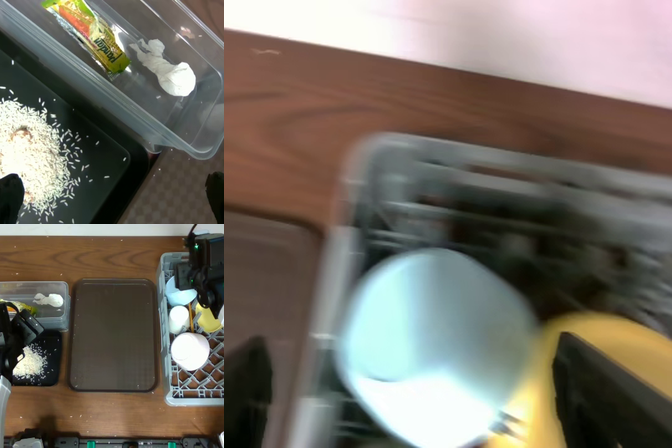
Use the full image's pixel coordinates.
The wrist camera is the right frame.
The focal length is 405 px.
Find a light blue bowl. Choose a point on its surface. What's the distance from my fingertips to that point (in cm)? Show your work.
Where the fingertips would meet: at (403, 370), depth: about 9.5 cm
Light blue bowl: at (433, 342), depth: about 21.0 cm
Ahead = object depth - fingertip depth = 21.0 - 9.5 = 11.5 cm
Right of the fingertips: about 1.5 cm
Down from the fingertips: about 2.8 cm
Straight-line distance = sqrt(ahead^2 + right^2 + down^2) = sqrt(11.5^2 + 1.5^2 + 2.8^2) = 11.9 cm
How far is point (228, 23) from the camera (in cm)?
40.5
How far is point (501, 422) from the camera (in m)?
0.218
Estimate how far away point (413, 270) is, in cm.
24.3
